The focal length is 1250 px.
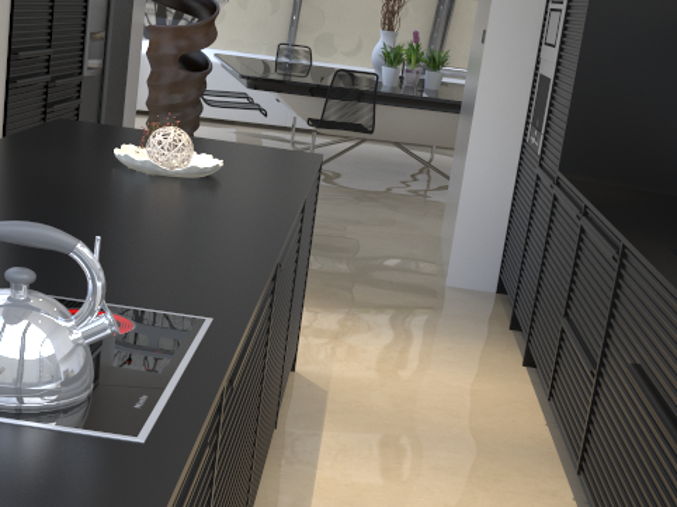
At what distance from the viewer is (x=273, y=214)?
3312mm

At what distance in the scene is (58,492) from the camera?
138 cm

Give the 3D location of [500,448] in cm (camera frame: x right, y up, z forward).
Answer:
(56, -68, 430)

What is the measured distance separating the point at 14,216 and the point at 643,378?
64.5 inches

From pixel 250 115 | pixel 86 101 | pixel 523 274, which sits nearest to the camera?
pixel 523 274

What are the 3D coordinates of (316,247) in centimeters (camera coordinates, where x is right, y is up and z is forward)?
(-13, 3, 732)

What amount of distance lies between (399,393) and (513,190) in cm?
221

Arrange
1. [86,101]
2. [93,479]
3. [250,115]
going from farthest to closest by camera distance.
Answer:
[250,115] > [86,101] > [93,479]

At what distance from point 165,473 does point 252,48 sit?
1215 centimetres

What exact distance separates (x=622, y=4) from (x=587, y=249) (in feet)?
4.13

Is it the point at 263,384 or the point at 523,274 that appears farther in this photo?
the point at 523,274

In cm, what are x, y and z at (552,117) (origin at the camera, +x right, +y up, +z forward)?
(96, 61, 564)

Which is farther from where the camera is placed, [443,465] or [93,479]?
[443,465]

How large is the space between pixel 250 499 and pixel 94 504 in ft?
5.91

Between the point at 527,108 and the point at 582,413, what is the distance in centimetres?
287

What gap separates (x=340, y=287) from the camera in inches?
252

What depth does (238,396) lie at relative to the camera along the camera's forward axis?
7.46ft

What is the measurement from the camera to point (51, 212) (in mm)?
2933

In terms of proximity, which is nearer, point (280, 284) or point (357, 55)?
point (280, 284)

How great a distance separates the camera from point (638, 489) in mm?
3140

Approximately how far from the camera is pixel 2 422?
1.57m

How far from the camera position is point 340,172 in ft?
34.9

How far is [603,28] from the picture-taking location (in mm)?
5098
